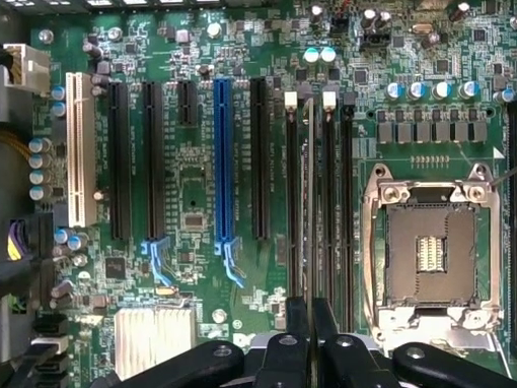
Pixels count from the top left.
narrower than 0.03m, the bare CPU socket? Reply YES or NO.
NO.
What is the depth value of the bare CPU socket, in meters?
0.225
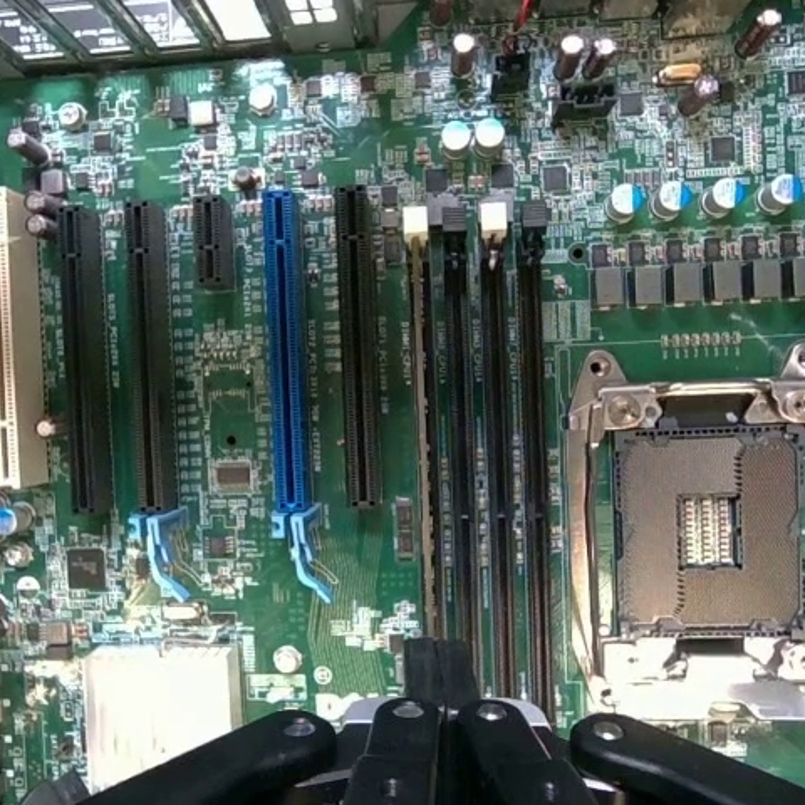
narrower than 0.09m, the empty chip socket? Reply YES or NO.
YES.
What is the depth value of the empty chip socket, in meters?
0.184
